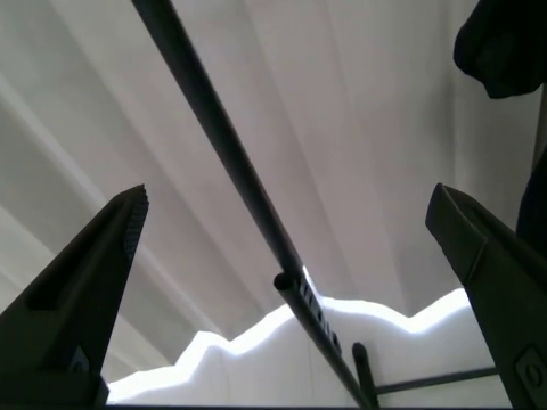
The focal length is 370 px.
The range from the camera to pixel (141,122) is 66 cm.
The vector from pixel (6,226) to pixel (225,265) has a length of 51 cm.
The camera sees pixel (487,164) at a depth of 73 cm.
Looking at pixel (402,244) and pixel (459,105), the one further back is pixel (402,244).
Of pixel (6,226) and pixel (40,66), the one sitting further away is pixel (6,226).
